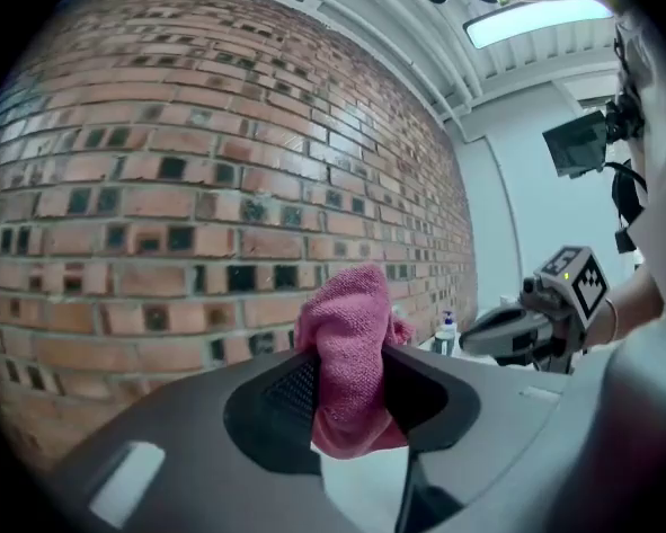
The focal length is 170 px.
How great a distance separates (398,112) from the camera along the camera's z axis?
0.644 m

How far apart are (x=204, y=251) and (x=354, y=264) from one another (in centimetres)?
30.9

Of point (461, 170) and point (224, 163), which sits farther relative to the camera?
point (461, 170)

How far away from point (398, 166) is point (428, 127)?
2.558 ft

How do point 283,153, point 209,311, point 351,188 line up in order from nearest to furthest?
1. point 209,311
2. point 283,153
3. point 351,188

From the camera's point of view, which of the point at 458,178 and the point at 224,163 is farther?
the point at 458,178

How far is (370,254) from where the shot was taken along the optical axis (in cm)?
44.3

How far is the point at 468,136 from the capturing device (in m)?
1.100

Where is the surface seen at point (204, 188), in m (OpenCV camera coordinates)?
(-0.216, -0.129, 0.236)

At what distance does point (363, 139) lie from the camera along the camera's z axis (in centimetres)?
46.4

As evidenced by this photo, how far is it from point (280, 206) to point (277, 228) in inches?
1.70

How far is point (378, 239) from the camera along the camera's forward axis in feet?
1.530

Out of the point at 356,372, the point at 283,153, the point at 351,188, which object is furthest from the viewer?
the point at 351,188

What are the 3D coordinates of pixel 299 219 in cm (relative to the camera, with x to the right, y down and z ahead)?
(-6.9, -9.5, 33.5)

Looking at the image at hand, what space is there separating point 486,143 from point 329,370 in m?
2.053

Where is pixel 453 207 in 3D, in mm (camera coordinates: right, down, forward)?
(781, -386, 924)

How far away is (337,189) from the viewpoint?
1.288 ft

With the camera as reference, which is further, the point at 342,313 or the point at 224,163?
the point at 224,163

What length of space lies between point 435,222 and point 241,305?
0.830 meters

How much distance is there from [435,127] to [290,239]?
5.001ft

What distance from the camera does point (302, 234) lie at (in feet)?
1.106

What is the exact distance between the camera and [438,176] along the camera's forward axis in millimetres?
826

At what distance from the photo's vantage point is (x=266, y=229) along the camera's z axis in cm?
29.7
